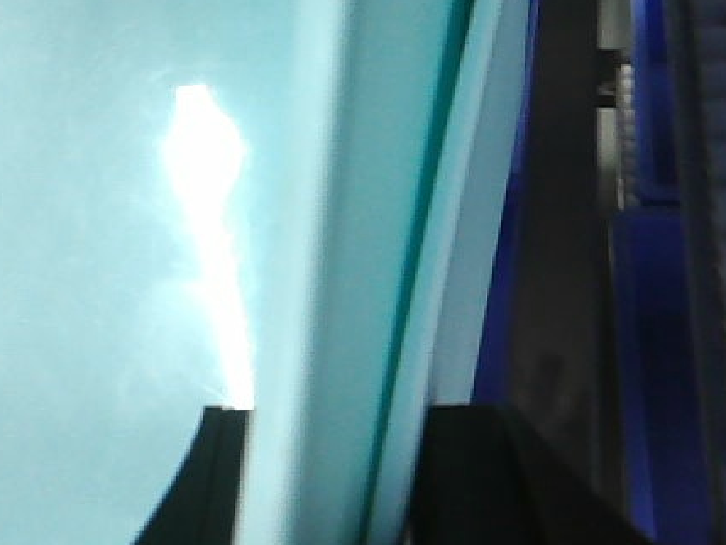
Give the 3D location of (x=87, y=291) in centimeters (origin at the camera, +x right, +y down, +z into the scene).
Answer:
(-6.4, 0.4, 19.6)

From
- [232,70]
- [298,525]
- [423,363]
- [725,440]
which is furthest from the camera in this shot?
[725,440]

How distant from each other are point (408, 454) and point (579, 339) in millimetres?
282

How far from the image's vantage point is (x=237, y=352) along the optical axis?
0.622 feet

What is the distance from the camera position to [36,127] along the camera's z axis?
0.20 metres

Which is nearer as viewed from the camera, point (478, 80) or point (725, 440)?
point (478, 80)

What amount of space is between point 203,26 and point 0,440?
0.11m

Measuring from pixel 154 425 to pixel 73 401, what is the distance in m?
0.02

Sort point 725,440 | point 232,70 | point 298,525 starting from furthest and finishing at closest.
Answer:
1. point 725,440
2. point 232,70
3. point 298,525

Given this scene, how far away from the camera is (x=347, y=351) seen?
8.7 cm

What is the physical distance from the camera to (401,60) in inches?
3.74

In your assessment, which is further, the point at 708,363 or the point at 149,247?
the point at 708,363

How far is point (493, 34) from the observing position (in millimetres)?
123

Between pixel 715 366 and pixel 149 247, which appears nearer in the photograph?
pixel 149 247

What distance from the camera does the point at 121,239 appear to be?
19.2cm

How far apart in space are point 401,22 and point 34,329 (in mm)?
141

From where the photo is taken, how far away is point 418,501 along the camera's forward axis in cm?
9.4

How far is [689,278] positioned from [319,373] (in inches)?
15.38

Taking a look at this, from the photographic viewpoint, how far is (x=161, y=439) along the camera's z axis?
0.19 meters

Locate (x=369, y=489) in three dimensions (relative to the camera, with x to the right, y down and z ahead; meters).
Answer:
(0.001, 0.025, 0.097)

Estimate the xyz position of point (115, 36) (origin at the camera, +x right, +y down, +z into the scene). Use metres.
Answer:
(-0.057, -0.055, 0.194)

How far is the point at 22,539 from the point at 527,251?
0.849ft

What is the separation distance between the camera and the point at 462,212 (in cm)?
12.3
